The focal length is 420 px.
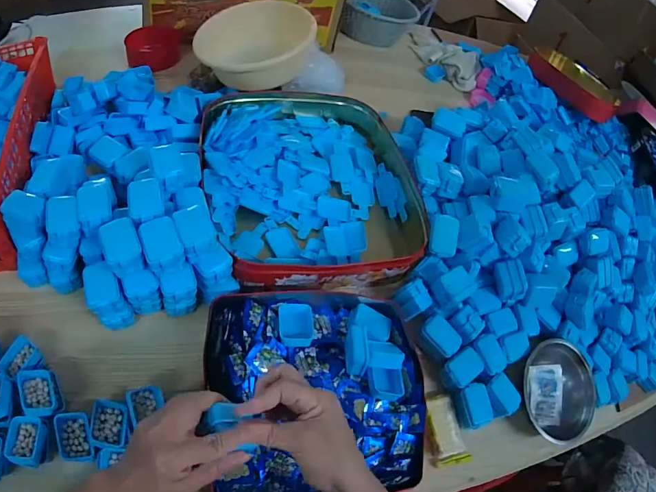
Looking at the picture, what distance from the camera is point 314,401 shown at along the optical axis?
1.077ft

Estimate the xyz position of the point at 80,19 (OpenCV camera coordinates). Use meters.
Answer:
(-0.608, -0.617, 0.841)

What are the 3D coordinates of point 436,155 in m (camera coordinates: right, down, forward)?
(0.195, -0.162, 0.720)

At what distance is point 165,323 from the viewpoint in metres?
0.514

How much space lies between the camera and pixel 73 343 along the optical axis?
46.8 centimetres

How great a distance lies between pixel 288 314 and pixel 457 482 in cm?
32.8

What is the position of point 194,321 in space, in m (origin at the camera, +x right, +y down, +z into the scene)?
(-0.173, 0.099, 0.525)

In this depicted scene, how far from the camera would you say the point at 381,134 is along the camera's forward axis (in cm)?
74.3

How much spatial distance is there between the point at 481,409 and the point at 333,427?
0.294 m

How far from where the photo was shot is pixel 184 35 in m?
0.832

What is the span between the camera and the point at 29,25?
31.40 inches

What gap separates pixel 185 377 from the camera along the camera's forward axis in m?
0.488

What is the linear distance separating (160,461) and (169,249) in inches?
9.21

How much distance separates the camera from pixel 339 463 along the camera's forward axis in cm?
31.1

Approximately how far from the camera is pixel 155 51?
83.0cm
